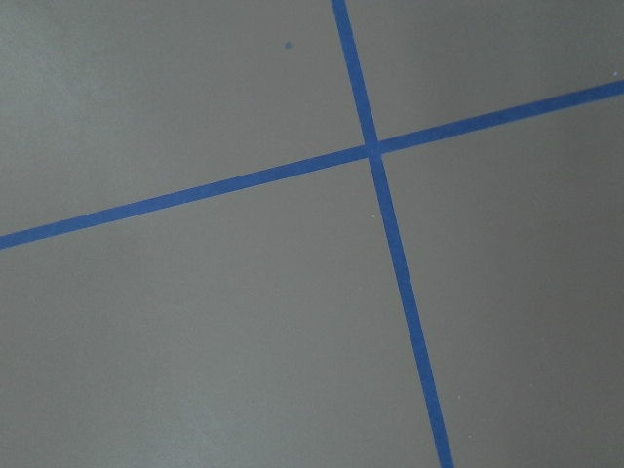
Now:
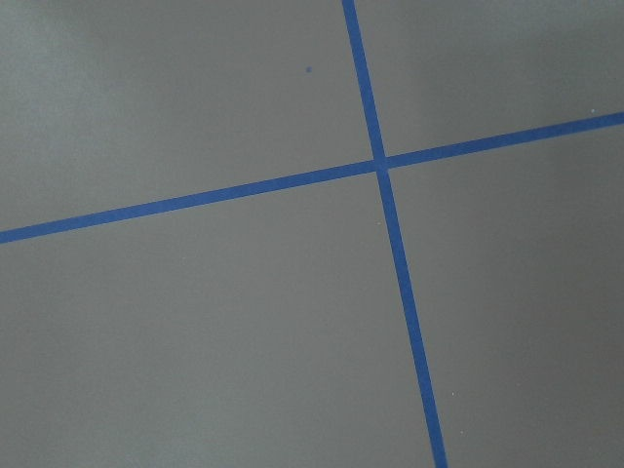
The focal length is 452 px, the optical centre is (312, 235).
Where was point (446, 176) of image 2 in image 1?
[446, 160]
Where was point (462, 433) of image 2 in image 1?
[471, 437]
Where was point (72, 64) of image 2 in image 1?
[34, 58]
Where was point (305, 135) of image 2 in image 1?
[288, 121]
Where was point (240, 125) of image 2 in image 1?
[216, 114]
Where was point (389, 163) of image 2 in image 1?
[382, 147]
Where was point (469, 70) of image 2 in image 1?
[470, 36]
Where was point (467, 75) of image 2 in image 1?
[468, 42]
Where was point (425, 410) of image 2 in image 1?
[430, 415]
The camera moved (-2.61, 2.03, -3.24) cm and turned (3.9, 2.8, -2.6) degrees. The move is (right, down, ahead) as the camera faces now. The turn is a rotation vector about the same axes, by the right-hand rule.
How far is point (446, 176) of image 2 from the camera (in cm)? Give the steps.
Match in image 1: (446, 160)
Lens distortion: small
Without the rotation = (446, 160) rotated by (-3.9, -2.8, 2.6) degrees = (424, 198)
Shift in x = 424 - 446 = -22 px
Pixels from centre = 424 - 312 = 112 px
Depth = (focal length * move right - pixels from centre * move ahead) / shift = (452 * (-2.61) - 112 * (-3.24)) / (-22) = (-1179.72 - (-362.88)) / (-22) = -816.84 / (-22) = 37.1 cm
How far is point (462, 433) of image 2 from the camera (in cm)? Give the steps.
Match in image 1: (471, 437)
Lens distortion: small
Without the rotation = (471, 437) rotated by (-3.9, -2.8, 2.6) degrees = (441, 478)
Shift in y = 478 - 433 = 45 px
Pixels from centre = 478 - 235 = 243 px
Depth = (focal length * move down - pixels from centre * move ahead) / shift = (452 * 2.03 - 243 * (-3.24)) / 45 = (917.56 - (-787.32)) / 45 = 1704.88 / 45 = 37.9 cm
